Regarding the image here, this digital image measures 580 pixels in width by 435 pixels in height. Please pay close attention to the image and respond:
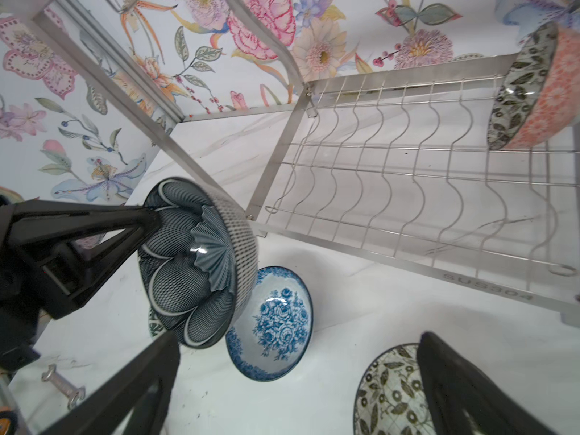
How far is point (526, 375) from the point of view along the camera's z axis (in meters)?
0.22

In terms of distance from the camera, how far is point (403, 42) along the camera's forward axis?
40.3cm

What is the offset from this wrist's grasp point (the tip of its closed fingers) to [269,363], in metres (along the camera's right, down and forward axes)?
(-0.026, 0.117, 0.204)

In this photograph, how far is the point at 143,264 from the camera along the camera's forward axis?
0.684 feet

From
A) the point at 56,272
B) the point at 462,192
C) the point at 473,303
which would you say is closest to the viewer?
the point at 56,272

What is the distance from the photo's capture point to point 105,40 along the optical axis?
0.62 metres

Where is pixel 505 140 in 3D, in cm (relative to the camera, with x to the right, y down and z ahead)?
(25.8, -8.7, 28.0)

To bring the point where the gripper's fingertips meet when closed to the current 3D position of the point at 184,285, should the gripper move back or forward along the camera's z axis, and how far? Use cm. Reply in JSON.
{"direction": "forward", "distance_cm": 11.4}

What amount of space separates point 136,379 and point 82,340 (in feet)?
1.95

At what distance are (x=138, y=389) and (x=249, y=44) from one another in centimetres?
59.3

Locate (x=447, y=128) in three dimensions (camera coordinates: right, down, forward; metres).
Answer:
(0.240, -0.126, 0.356)

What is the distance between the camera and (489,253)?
27.1 cm

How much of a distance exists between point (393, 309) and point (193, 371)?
0.975 feet

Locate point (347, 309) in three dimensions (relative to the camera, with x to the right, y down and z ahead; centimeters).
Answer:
(7.3, 10.9, 31.1)

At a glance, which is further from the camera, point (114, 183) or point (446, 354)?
point (114, 183)

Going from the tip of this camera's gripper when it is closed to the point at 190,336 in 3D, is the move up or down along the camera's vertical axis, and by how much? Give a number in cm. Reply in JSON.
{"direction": "down", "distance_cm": 3.5}

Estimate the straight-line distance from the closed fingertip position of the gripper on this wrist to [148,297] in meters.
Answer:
0.16

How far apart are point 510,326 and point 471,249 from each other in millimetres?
77

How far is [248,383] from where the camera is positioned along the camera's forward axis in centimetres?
32.6

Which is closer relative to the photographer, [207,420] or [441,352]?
[441,352]

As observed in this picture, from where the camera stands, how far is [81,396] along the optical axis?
1.440ft

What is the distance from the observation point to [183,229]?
21.4cm

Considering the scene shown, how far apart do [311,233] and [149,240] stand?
0.761 feet

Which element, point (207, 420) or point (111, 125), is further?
point (111, 125)

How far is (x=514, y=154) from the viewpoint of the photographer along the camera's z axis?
0.991ft

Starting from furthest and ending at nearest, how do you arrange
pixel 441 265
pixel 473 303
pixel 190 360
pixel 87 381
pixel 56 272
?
pixel 87 381, pixel 190 360, pixel 441 265, pixel 473 303, pixel 56 272

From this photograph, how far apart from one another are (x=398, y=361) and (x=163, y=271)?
0.725ft
